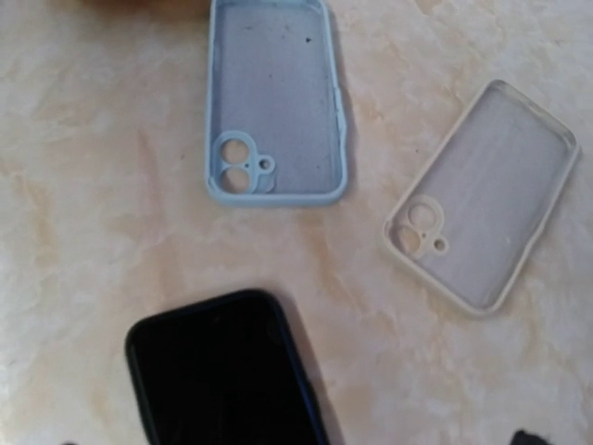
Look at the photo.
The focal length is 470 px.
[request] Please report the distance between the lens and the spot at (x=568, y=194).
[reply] 272 millimetres
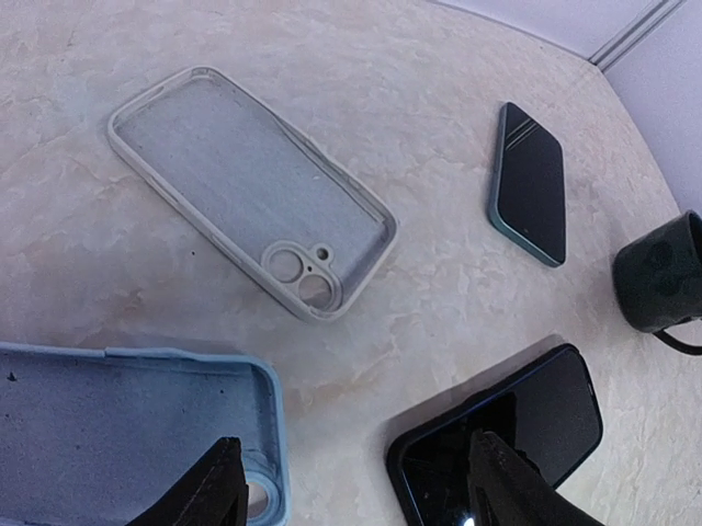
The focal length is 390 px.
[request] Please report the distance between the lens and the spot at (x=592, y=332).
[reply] 248 millimetres
